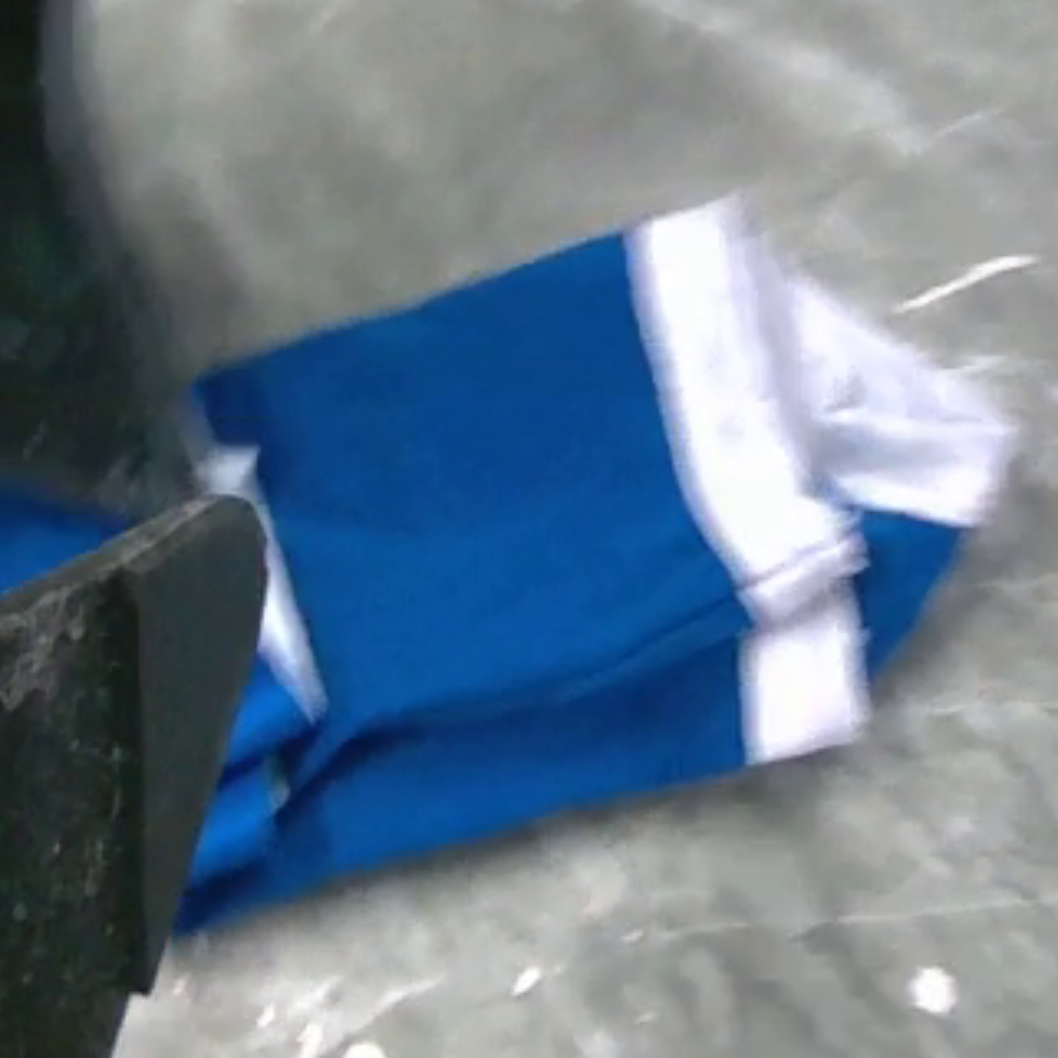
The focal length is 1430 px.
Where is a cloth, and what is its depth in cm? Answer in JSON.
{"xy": [621, 482], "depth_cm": 25.2}
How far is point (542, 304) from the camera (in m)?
0.27
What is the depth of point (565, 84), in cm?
32.4
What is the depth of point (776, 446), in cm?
25.0
